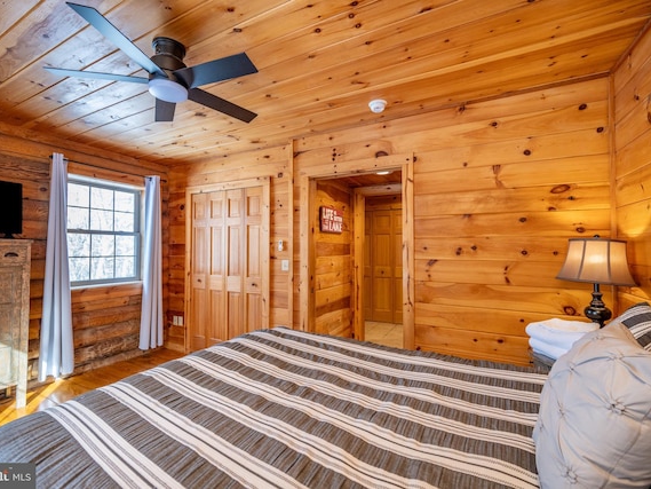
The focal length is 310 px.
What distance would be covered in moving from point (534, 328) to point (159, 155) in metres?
4.06

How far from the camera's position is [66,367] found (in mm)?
2994

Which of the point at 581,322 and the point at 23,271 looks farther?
the point at 23,271

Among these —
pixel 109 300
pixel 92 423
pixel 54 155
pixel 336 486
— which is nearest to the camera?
pixel 336 486

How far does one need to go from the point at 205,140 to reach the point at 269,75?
1.51 m

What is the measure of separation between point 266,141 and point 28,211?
7.78 ft

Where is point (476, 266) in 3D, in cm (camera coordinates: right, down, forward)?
(117, 17, 241)

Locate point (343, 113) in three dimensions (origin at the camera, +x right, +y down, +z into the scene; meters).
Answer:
(0.15, -1.12, 2.65)

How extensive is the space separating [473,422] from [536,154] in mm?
2013

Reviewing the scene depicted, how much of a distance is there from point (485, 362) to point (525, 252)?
1103 mm

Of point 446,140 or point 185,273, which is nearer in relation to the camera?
point 446,140

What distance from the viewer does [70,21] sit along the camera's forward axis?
1.51m

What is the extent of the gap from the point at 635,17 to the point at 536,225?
120cm

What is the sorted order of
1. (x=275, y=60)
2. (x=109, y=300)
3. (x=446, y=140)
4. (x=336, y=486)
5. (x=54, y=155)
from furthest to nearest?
(x=109, y=300)
(x=54, y=155)
(x=446, y=140)
(x=275, y=60)
(x=336, y=486)

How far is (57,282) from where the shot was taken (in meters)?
2.94

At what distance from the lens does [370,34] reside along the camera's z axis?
165 centimetres

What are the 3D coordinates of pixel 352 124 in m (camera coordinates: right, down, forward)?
(0.25, -1.12, 2.87)

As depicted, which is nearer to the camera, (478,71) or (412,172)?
(478,71)

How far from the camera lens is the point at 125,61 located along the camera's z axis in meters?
1.83

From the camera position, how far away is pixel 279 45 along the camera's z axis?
172 cm

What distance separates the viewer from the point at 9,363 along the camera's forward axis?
259cm

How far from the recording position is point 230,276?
371 cm

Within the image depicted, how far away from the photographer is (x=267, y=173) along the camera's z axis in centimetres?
345
